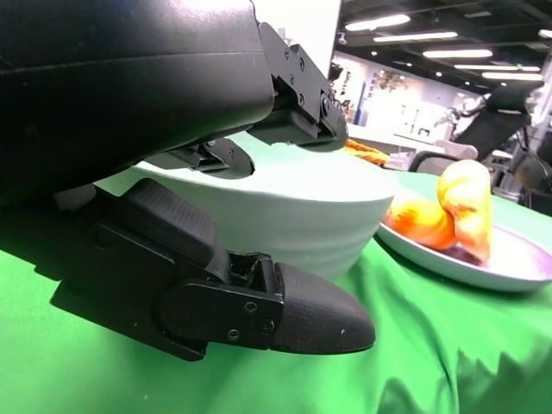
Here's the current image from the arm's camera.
> the depth at the wall @ (404, 88) in mm?
The camera is 5681 mm from the wall @ (404, 88).
> Estimate the camera's range to pixel (19, 328). Give it in mm.
It's roughly 170 mm from the lens.
> What's the camera's distance to pixel (247, 86) in mm?
Maybe 90 mm.
> I'm trying to figure out how much farther back pixel (375, 19) is than pixel (433, 143). Any idea in mm?
3289 mm farther.
> Please verify whether the lens is less than 600 mm from pixel (484, 259).
Yes.
> What's the camera depth reading for pixel (247, 389) in mm?
Roughly 162 mm from the viewpoint.
